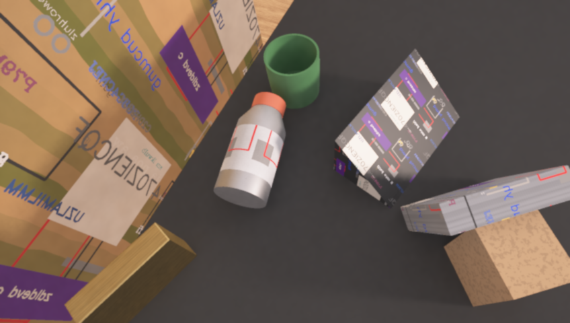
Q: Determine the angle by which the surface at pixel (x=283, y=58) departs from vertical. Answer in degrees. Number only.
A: 1
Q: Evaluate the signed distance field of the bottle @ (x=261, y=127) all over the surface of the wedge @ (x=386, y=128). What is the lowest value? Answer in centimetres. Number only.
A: 4.6
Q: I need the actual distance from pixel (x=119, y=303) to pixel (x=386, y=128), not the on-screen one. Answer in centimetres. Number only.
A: 23.6
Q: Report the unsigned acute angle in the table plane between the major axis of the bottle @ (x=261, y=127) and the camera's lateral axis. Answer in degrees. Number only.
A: 76
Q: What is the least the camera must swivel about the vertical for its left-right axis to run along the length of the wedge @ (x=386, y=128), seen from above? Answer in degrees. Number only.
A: 49
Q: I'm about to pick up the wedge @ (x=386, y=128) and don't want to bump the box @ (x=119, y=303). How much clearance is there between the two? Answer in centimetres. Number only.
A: 13.7
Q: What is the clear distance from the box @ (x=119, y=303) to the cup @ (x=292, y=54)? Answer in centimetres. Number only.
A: 15.5
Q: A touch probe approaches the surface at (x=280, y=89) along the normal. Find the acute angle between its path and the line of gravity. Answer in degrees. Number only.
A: 89
